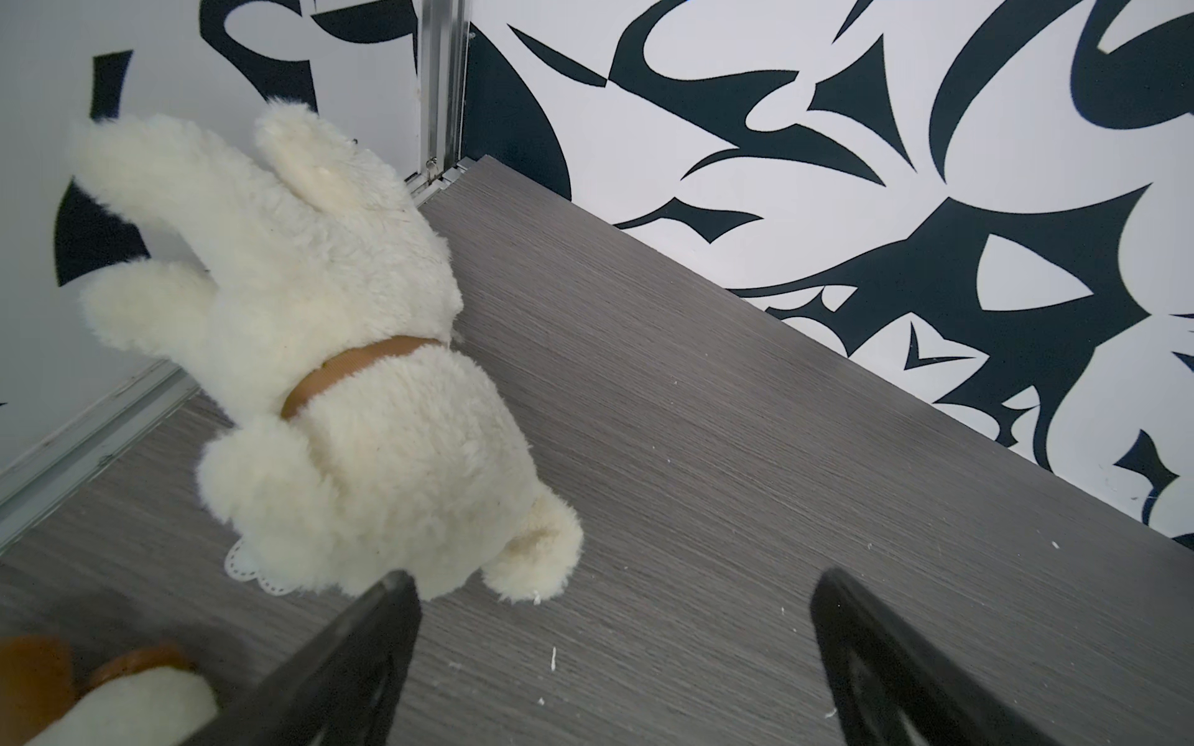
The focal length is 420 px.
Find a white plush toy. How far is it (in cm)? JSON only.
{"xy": [367, 485], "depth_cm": 15.5}
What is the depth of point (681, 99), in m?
0.398
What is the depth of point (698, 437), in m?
0.352
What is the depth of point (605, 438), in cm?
32.0
